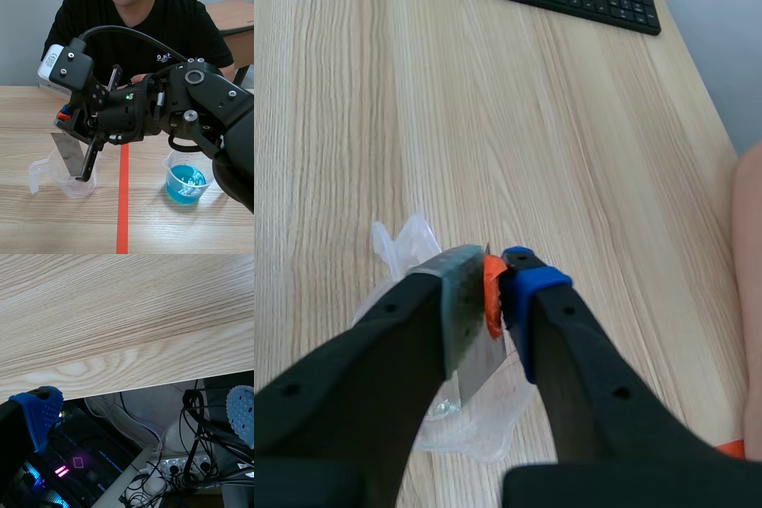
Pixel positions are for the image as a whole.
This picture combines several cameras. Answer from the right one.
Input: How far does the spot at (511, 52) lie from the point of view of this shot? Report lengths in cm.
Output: 43.4
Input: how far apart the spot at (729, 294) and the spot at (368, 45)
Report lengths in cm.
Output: 40.8
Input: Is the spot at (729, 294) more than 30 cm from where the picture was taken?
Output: yes
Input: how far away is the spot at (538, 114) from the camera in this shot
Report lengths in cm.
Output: 40.7
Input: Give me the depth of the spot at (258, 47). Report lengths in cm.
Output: 34.4
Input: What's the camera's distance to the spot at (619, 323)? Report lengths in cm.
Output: 33.4
